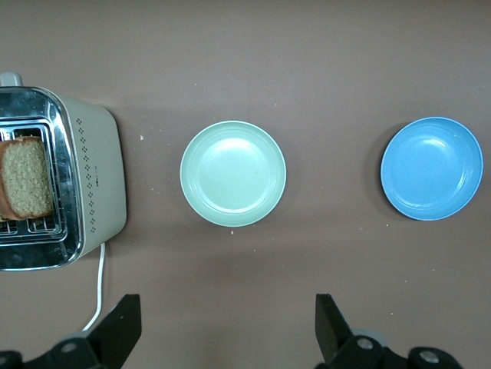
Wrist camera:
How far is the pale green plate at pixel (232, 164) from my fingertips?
The separation between the fingertips and the pale green plate at pixel (232, 164) measures 0.418 metres.
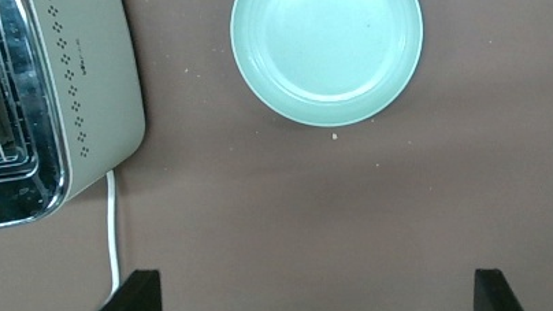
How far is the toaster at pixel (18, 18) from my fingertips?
The separation between the fingertips and the toaster at pixel (18, 18) measures 0.344 metres.
